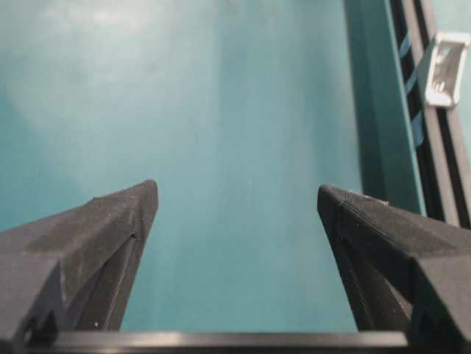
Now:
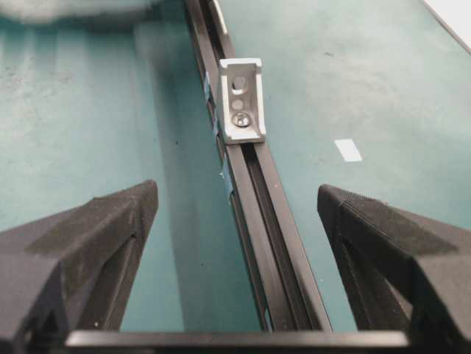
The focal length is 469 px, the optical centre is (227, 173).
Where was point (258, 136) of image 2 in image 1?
[452, 103]
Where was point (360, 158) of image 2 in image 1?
out of view
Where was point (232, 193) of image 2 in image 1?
[420, 147]
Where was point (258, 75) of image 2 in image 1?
[464, 52]
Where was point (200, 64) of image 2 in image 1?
[399, 20]
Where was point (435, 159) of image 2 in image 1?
out of view
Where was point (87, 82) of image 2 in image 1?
[290, 16]
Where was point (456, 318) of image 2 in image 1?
on the gripper
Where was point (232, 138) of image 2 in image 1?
[430, 102]
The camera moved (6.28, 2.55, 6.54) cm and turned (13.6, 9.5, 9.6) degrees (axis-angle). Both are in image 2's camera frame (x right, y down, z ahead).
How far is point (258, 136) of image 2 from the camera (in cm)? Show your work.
Same point in image 1: (452, 103)
Lens distortion: small
Without the rotation = (452, 103) rotated by (-13.6, -9.5, -9.6) degrees = (356, 188)
Parallax in x = 356 − 258 = 98 px
Pixels from centre = 356 − 227 = 129 px
Depth = (focal length × move right − pixels from centre × move ahead) ÷ parallax = (469 × 6.28 − 129 × 6.54) ÷ 98 = (2945.32 − 843.66) ÷ 98 = 2101.66 ÷ 98 = 21.4 cm
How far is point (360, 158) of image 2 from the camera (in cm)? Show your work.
Same point in image 1: out of view, so can't triangulate
Estimated depth ≈ 26.7 cm
